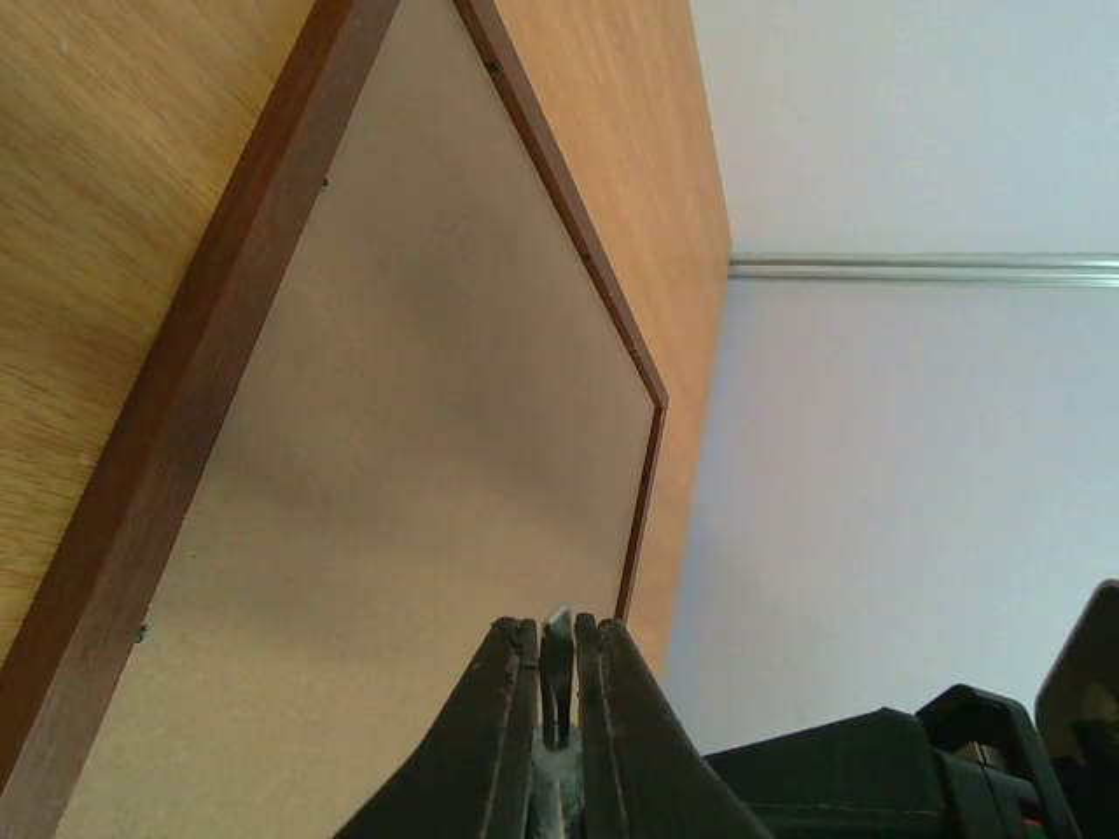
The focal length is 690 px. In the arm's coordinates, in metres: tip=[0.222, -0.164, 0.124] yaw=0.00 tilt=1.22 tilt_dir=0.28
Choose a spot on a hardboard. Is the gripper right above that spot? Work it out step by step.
Hardboard: at (425, 467)
Going straight down, the gripper lands at: (15, 536)
Error right in the picture ≈ 0.140 m
Error up in the picture ≈ -0.019 m (measured in the arm's xy plane; from this camera angle, the point appears above the landing spot)
Picture right, in the arm's axes = (cos(yaw), sin(yaw)) = (cos(0.00), sin(0.00)) = (1.000, 0.000)
Picture up, in the arm's axes = (-sin(yaw), cos(yaw)) = (0.000, 1.000)
Move = error right × picture right + error up × picture up = 0.140 × (1.000, 0.000) + (-0.019) × (0.000, 1.000) = (0.140, -0.019) m
Goal = tip + move = (0.222, -0.164) + (0.140, -0.019) = (0.362, -0.183) m
Length of the move = √(0.140² + (-0.019)²) = 0.141 m
Lined up (within 0.02 m)? 0.141 ≥ 0.02, so no
